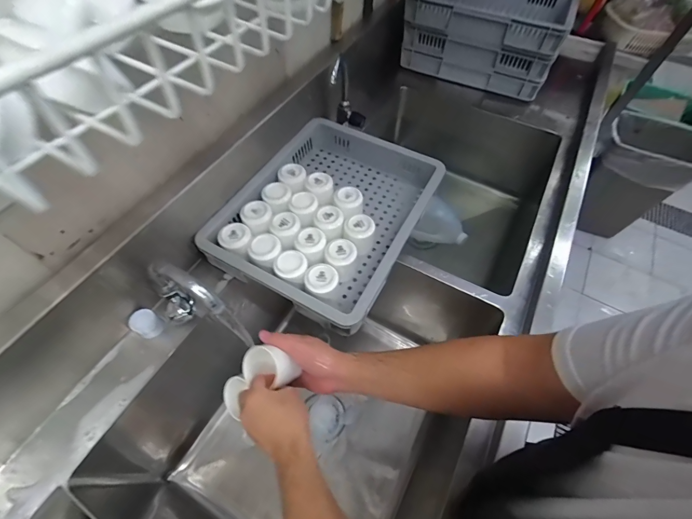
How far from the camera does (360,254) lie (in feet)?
2.331

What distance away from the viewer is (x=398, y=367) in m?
0.443

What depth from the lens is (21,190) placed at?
0.228 metres

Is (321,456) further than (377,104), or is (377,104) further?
(377,104)

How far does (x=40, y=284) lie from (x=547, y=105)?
1.482 m

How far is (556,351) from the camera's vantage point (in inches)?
12.50

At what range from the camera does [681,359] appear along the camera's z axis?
20.6 centimetres

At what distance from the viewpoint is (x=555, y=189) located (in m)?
0.813

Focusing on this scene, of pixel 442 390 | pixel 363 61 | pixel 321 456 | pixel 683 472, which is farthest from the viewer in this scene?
pixel 363 61

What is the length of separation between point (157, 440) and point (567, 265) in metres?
1.912

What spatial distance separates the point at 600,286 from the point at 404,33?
4.995 feet

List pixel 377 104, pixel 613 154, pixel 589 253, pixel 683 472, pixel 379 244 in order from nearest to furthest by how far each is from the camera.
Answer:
pixel 683 472 → pixel 379 244 → pixel 377 104 → pixel 613 154 → pixel 589 253

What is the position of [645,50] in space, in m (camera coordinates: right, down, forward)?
(1.043, -0.728, 1.180)

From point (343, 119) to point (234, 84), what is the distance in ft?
1.090

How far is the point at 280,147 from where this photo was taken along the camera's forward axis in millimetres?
842

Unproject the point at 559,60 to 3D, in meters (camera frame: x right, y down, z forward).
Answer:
(0.800, -0.744, 1.265)

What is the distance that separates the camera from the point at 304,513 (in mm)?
356

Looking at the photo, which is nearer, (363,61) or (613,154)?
(363,61)

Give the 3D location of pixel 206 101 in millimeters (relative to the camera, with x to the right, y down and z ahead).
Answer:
(-253, -286, 613)

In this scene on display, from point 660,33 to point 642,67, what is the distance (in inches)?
6.75

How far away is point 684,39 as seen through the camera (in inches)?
44.82

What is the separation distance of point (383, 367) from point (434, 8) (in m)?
1.020
